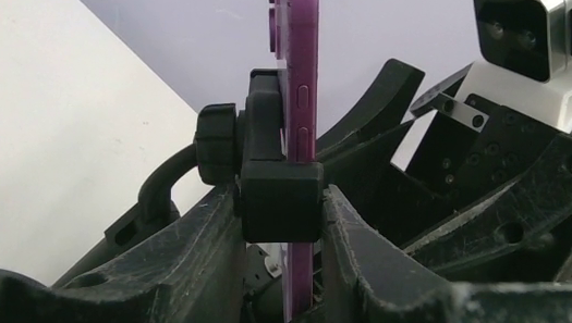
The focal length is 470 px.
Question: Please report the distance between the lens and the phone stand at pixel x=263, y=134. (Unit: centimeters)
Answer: 14.4 centimeters

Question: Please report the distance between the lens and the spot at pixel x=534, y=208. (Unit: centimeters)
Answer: 16.1 centimeters

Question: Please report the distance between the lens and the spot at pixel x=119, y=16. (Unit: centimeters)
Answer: 64.3 centimeters

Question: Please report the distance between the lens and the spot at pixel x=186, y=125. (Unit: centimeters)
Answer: 61.1 centimeters

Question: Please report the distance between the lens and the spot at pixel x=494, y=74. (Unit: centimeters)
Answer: 21.8 centimeters

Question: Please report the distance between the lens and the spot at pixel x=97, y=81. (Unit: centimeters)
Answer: 51.2 centimeters

